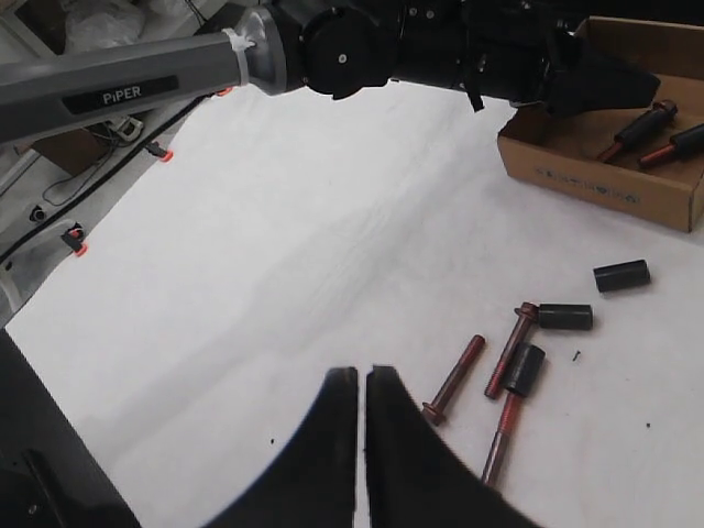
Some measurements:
Prompt: What's the depth of pixel column 261, row 59 in this frame? Answer in m.
Response: 0.337 m.

Prompt: What's the camera depth reading for pixel column 290, row 450? Answer in m.
Response: 0.084 m.

Prompt: How far does pixel column 133, row 466 sit from pixel column 613, row 413? Answer in m.
Response: 0.399 m.

